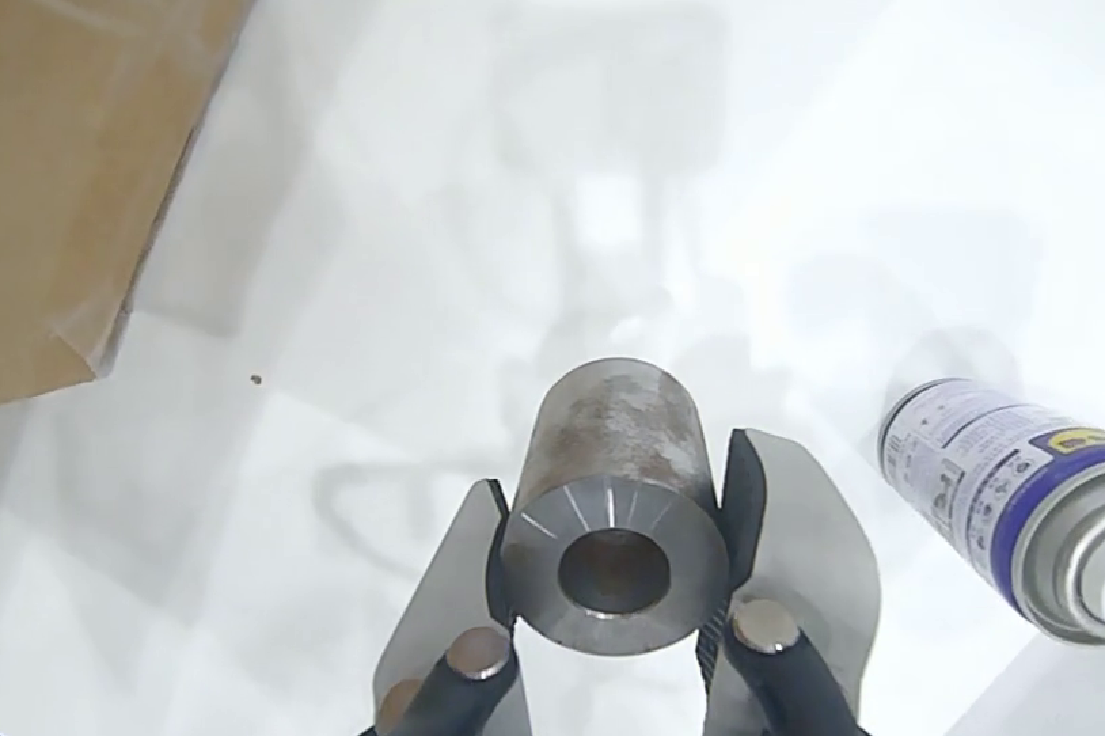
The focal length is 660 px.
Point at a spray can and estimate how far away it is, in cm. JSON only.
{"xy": [1044, 524], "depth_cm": 13.9}
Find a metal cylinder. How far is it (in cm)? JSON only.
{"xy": [614, 503], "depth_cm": 10.0}
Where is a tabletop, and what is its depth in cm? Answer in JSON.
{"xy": [743, 79], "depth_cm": 19.1}
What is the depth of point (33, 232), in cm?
17.8
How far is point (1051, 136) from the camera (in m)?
0.189
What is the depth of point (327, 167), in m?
0.208
